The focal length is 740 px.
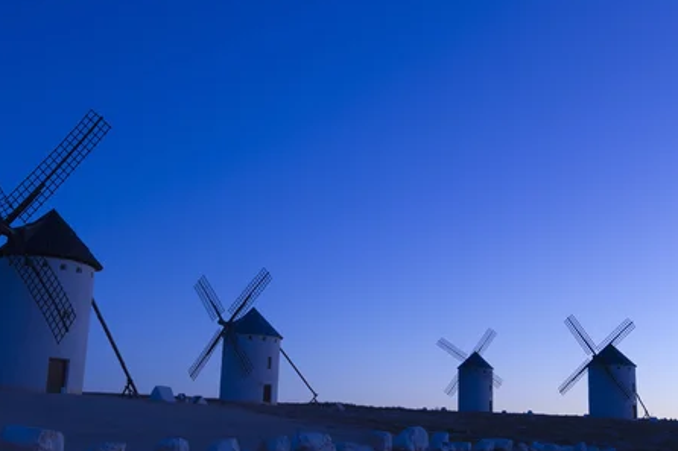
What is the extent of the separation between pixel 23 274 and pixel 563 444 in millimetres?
23207

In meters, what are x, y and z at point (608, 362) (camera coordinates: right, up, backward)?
(21.66, -10.98, -59.92)

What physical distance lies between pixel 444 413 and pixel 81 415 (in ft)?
83.1

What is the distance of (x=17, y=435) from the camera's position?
12.2 metres

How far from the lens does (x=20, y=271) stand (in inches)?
1197

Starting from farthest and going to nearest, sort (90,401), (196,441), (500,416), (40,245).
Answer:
(500,416)
(40,245)
(90,401)
(196,441)

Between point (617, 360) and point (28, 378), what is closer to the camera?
point (28, 378)

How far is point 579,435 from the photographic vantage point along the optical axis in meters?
34.2

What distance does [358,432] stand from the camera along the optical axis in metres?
27.9

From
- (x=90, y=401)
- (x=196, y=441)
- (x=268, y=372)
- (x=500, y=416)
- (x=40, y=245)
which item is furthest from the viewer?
(x=268, y=372)

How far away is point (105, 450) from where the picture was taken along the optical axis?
1321 cm

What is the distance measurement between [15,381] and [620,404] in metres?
46.4

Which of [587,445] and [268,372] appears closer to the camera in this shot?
[587,445]

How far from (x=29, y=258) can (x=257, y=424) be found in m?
11.9

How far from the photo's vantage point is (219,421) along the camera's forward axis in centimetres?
2556

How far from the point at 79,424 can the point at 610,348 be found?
50.5 meters

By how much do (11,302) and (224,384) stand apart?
22.8m

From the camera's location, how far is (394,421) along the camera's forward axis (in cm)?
3377

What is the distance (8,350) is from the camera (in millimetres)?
29889

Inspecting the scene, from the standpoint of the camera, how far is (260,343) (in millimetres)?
51617

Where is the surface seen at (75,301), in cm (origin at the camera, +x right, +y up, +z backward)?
(-1121, -323, -3142)

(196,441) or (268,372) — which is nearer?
(196,441)

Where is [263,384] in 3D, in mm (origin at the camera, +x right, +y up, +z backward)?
(-5181, -10971, -51079)
